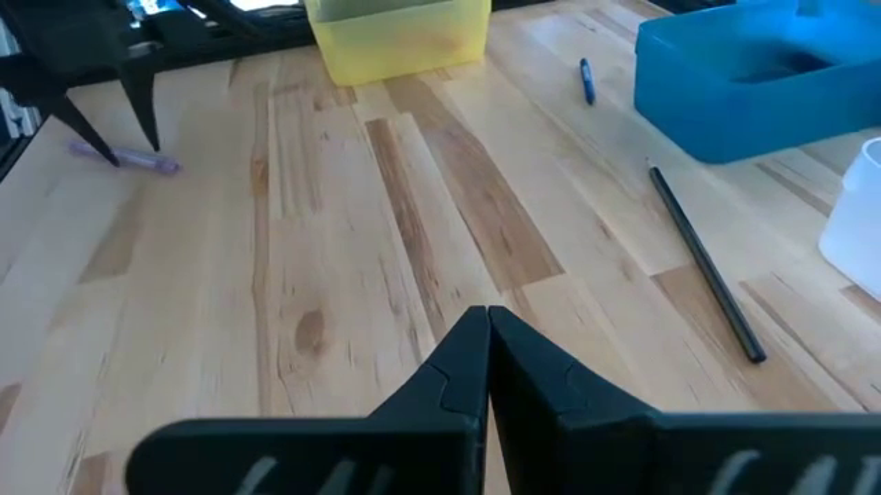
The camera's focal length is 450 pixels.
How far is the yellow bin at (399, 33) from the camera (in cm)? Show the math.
True size ≈ 17.4 cm
Edges: (317, 43), (485, 43)
Apparent size = 485 - 317 = 168 px
Distance from the camera = focal length * true size / apparent size = 450 * 17.4 / 168 = 46.6 cm
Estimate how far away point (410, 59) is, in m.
0.463
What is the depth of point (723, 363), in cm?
21.9
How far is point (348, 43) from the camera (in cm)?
43.3
